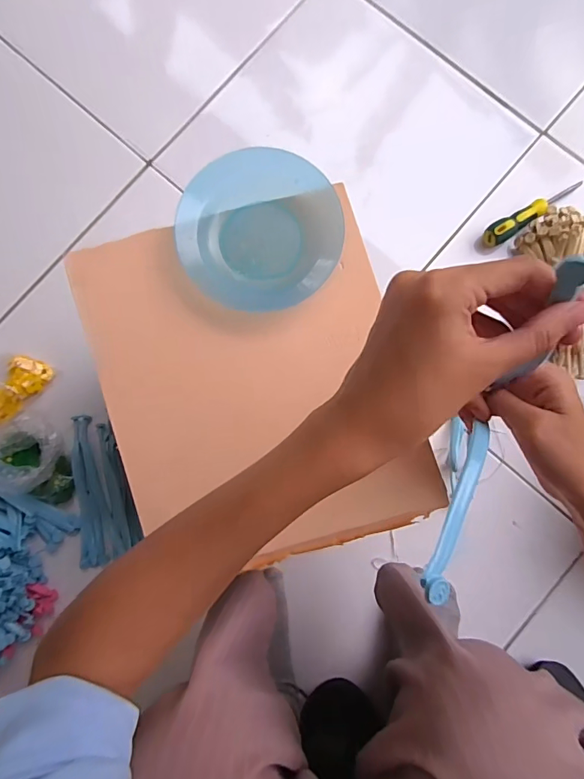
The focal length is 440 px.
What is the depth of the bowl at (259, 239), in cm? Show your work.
Opposite edges: (173, 230), (344, 230)
Real size: about 13.9 cm
Apparent size = 344 - 173 = 171 px
Distance = focal length * real size / apparent size = 440 * 13.9 / 171 = 35.8 cm
